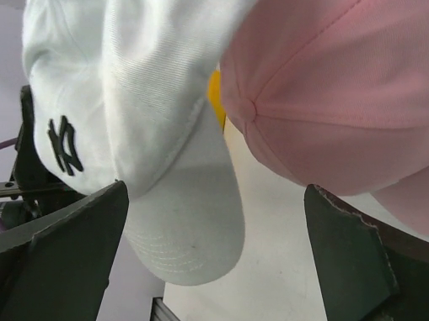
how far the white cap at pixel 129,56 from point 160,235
3.7 inches.
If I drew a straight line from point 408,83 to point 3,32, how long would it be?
39.6 inches.
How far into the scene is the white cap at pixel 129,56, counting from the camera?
5.5 inches.
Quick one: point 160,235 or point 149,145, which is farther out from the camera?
Point 160,235.
